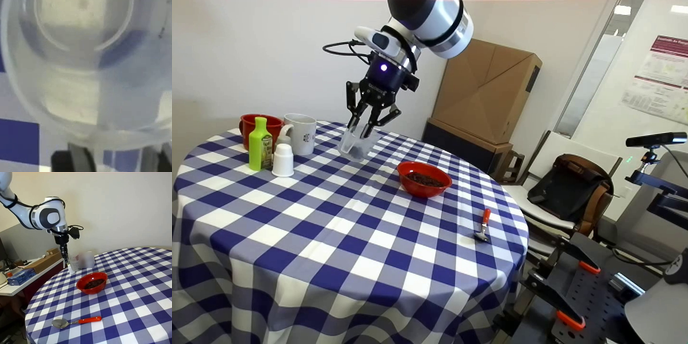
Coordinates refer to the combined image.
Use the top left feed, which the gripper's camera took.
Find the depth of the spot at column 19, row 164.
Estimated at 35.7 centimeters.
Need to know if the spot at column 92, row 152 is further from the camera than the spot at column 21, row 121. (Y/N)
N.
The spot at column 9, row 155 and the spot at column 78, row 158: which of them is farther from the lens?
The spot at column 9, row 155.
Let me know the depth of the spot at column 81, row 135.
Maybe 16.3 centimeters.
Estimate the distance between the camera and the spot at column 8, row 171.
Roughly 36.2 centimeters.
